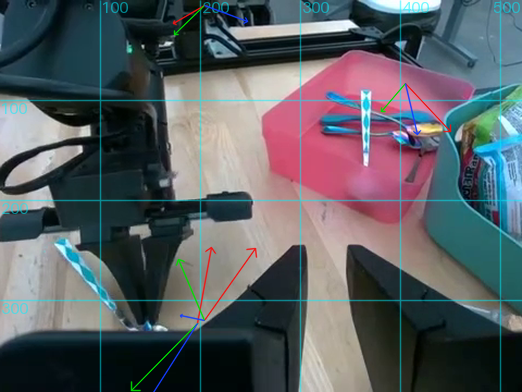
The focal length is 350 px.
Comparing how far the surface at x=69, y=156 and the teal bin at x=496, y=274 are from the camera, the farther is the surface at x=69, y=156.
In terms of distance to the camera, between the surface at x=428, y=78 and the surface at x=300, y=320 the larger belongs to the surface at x=428, y=78.
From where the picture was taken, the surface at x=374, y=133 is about 48.5cm away.
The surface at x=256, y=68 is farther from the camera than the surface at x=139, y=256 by 33.8cm.
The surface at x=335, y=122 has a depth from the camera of 49.7cm.
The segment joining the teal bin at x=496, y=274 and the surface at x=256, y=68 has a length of 48.8cm.
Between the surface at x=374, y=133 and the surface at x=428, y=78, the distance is 10.4cm.
